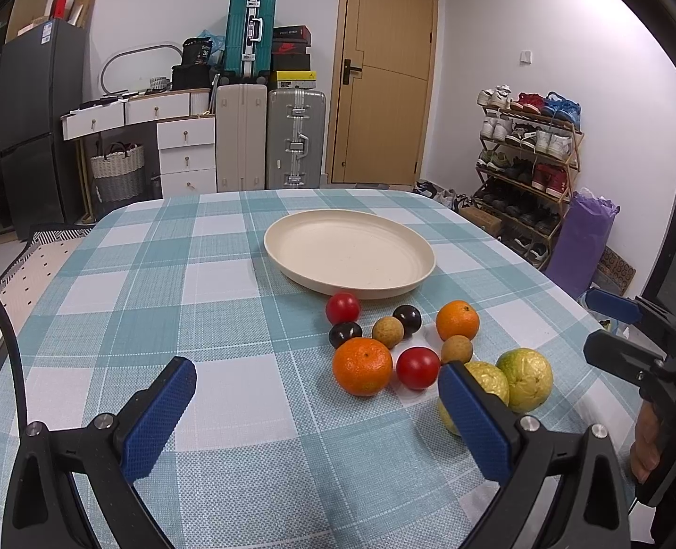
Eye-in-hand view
The spot at (318, 92) is farther from the camera than the spot at (213, 200) by 112.1cm.
Measured from the camera, the spot at (121, 173) sits behind the checked tablecloth located at (230, 320) by 116.2cm.
Of the spot at (299, 311) and the spot at (476, 50), the more remote from the camera is the spot at (476, 50).
Depth comparison of the spot at (495, 233) and the spot at (262, 212): the farther is the spot at (495, 233).
